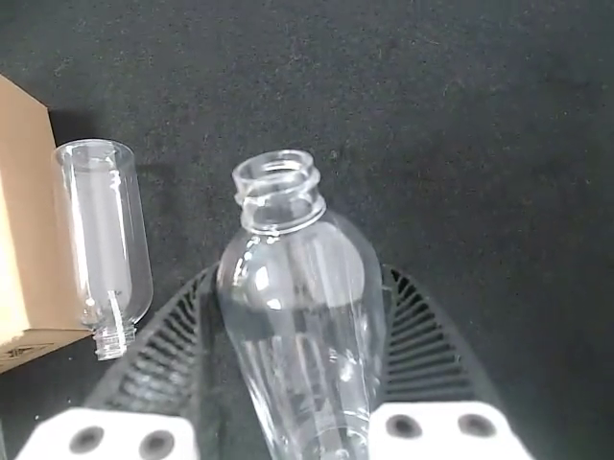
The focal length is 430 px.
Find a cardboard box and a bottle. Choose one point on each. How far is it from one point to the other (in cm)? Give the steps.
Cardboard box: pixel (39, 302), depth ≈ 20.5 cm
Bottle: pixel (99, 201), depth ≈ 22.2 cm
Offset in the image plane ≈ 5.2 cm
Depth offset = 22.2 − 20.5 = 1.7 cm
Straight-line distance = √(offset in the image plane² + depth offset²) = √(5.2² + 1.7²) = 5.5 cm
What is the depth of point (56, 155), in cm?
22.9
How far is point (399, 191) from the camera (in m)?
0.227
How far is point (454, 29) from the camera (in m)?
0.242
